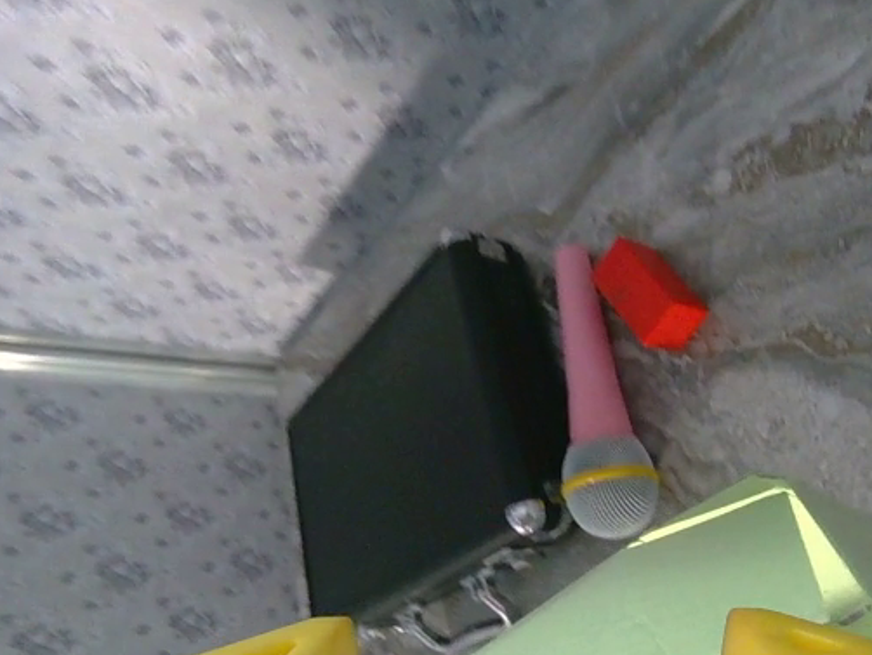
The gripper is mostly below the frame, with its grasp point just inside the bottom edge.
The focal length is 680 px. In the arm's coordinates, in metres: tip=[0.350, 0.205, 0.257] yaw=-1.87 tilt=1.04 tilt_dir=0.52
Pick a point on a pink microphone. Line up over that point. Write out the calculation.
Pink microphone: pixel (584, 390)
Where the gripper would land: (809, 601)
Error right in the image: about -0.199 m
Error up in the image: about 0.087 m
Image right, in the arm's axes = (cos(yaw), sin(yaw)) = (cos(-1.87), sin(-1.87)) = (-0.295, -0.956)
Image up, in the arm's axes = (-sin(yaw), cos(yaw)) = (0.956, -0.295)
Move = error right * image right + error up * image up = -0.199 * (-0.295, -0.956) + 0.087 * (0.956, -0.295) = (0.142, 0.165) m
New position = tip + move = (0.350, 0.205) + (0.142, 0.165) = (0.492, 0.370) m
Length of the move = sqrt(0.142^2 + 0.165^2) = 0.218 m
Lined up to begin with (within 0.02 m)? 0.218 >= 0.02, so no
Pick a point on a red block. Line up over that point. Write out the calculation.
Red block: pixel (650, 294)
Where the gripper would land: (809, 601)
Error right in the image: about -0.150 m
Error up in the image: about 0.131 m
Image right, in the arm's axes = (cos(yaw), sin(yaw)) = (cos(-1.87), sin(-1.87)) = (-0.295, -0.956)
Image up, in the arm's axes = (-sin(yaw), cos(yaw)) = (0.956, -0.295)
Move = error right * image right + error up * image up = -0.150 * (-0.295, -0.956) + 0.131 * (0.956, -0.295) = (0.169, 0.105) m
New position = tip + move = (0.350, 0.205) + (0.169, 0.105) = (0.519, 0.310) m
Length of the move = sqrt(0.169^2 + 0.105^2) = 0.199 m
Lined up to begin with (within 0.02 m)? 0.199 >= 0.02, so no
